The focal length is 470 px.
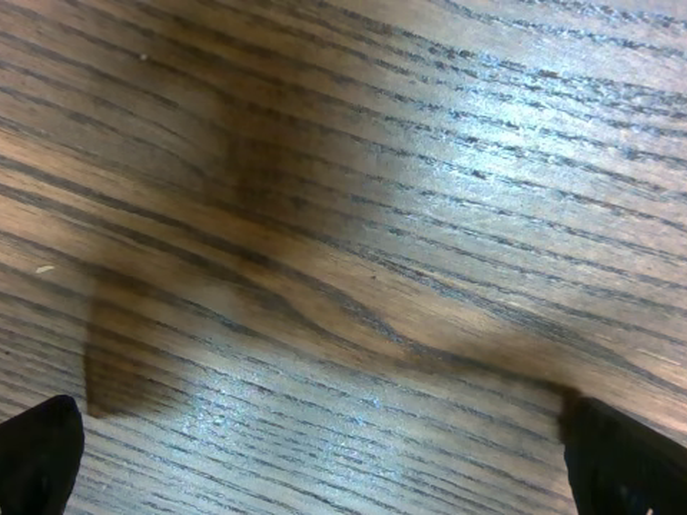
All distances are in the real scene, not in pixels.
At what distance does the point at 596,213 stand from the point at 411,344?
0.043m

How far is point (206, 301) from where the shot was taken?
0.095 m

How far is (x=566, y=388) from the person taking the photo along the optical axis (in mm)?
99

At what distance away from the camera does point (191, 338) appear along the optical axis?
0.097 m

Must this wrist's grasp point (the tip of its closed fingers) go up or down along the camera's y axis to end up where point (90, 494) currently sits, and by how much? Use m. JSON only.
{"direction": "down", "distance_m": 0.023}

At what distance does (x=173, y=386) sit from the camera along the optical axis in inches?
3.92

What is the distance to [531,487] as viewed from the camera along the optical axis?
0.346 feet

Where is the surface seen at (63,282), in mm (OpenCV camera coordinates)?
(-59, 5, 94)

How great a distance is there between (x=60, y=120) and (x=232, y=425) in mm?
72

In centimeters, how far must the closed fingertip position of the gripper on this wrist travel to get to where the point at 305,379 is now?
0.9

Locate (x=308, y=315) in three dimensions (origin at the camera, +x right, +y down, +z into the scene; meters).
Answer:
(-0.007, 0.012, 0.095)

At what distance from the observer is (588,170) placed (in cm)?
8.8

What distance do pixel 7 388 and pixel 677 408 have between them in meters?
0.146

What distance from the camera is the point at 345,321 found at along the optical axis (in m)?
0.096

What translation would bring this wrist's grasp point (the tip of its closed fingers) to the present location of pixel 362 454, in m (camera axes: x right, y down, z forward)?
(0.010, 0.010, 0.009)

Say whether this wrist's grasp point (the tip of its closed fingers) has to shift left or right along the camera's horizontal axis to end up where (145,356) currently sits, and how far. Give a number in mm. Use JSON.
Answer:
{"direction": "left", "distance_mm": 37}

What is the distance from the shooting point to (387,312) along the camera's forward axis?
0.312 feet

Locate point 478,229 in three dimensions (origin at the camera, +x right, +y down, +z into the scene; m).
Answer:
(0.026, -0.005, 0.091)

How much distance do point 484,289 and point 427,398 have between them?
0.026 meters

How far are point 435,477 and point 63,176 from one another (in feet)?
0.333

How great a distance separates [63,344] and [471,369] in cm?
8.8

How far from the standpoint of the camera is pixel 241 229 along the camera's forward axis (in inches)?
3.58
